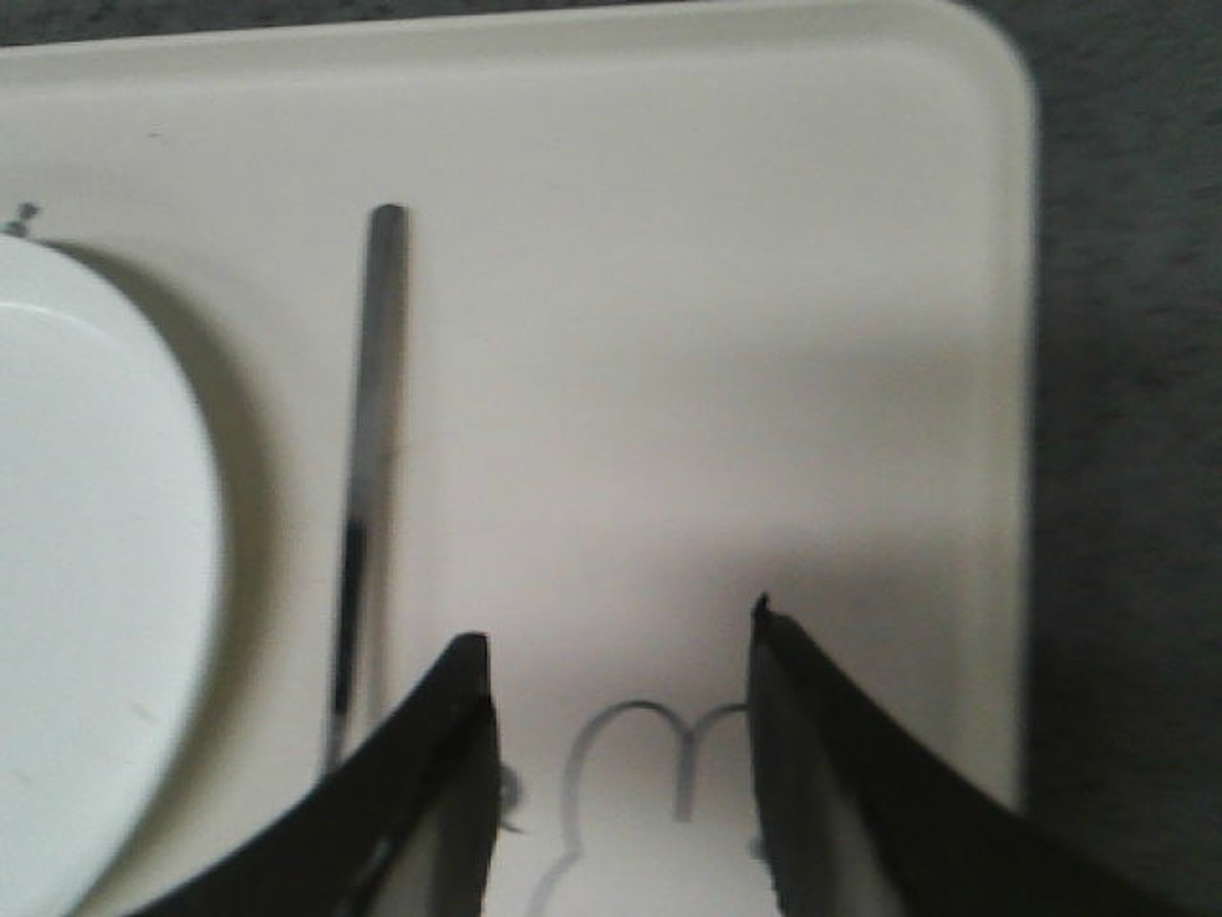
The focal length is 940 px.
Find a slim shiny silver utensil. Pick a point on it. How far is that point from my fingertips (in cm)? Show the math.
Where the fingertips would meet: at (629, 694), depth: about 11.7 cm
Slim shiny silver utensil: at (384, 310), depth: about 22.9 cm
Forward = object depth - fingertip depth = 22.9 - 11.7 = 11.2 cm
Right of the fingertips: about -5.7 cm
Down from the fingertips: about -6.3 cm
Total distance = sqrt(forward^2 + right^2 + down^2) = sqrt(11.2^2 + (-5.7)^2 + (-6.3)^2) = 14.1 cm
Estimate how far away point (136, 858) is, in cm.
21.1
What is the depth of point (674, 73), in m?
0.231
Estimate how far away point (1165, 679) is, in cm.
18.7
